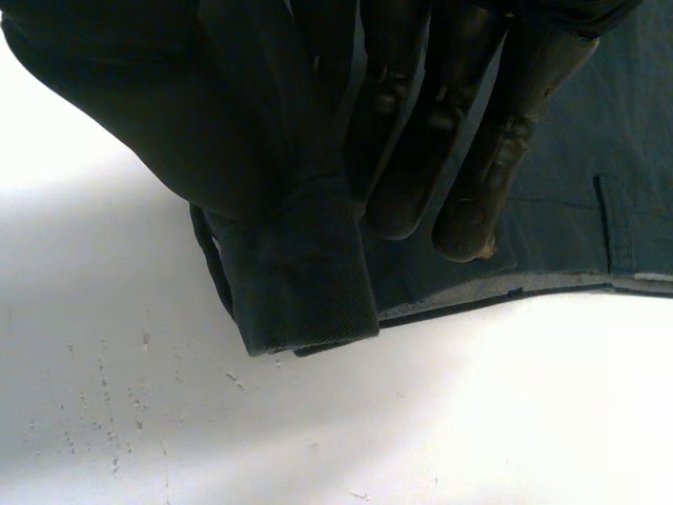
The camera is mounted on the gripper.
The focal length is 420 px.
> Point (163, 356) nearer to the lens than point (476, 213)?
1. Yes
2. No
2
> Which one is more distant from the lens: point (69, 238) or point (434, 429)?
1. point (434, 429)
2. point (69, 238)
1
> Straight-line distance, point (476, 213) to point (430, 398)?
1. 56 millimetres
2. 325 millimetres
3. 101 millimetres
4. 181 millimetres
3
